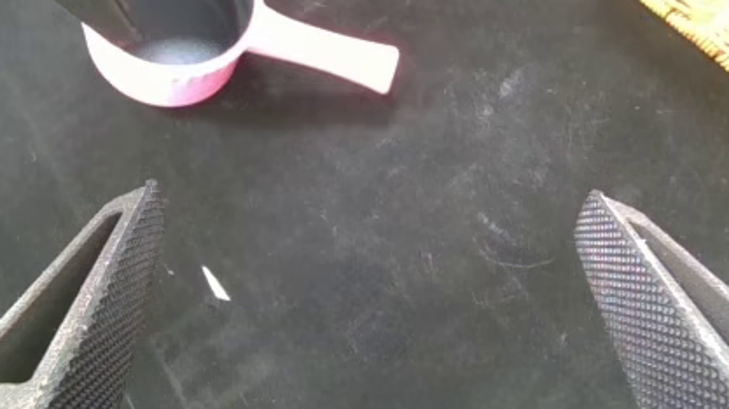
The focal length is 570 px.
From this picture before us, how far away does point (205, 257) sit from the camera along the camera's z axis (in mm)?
280

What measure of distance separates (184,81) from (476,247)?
0.518 ft

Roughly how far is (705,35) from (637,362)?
0.844ft

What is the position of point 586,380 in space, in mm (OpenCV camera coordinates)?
(96, 77, 249)

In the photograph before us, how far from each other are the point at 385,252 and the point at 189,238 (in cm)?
10.0

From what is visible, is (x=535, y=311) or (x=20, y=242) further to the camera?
(x=20, y=242)

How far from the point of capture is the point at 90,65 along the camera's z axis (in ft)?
1.077

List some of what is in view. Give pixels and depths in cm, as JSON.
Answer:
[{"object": "worktop", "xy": [474, 317], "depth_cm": 26.2}]

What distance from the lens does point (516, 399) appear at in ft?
0.813

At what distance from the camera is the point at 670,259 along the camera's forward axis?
0.335ft

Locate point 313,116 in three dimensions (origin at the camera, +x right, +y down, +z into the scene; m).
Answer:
(-0.028, -0.047, 0.306)

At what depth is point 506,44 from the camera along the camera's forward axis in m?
0.314

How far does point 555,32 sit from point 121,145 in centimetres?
24.3

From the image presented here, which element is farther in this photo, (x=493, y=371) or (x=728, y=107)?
(x=728, y=107)

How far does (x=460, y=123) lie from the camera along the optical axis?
29.8cm

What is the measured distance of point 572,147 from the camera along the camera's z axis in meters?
0.289

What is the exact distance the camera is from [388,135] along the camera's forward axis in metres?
0.298

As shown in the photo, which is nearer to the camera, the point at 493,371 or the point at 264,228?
the point at 493,371
